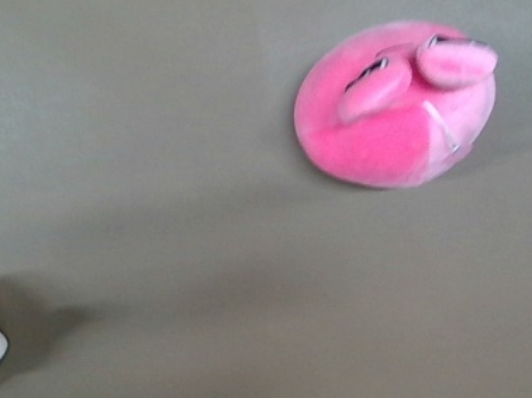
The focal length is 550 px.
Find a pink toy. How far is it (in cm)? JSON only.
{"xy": [393, 107], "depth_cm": 44.9}
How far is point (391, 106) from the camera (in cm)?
44.8
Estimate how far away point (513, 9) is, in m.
0.567
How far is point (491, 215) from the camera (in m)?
0.610
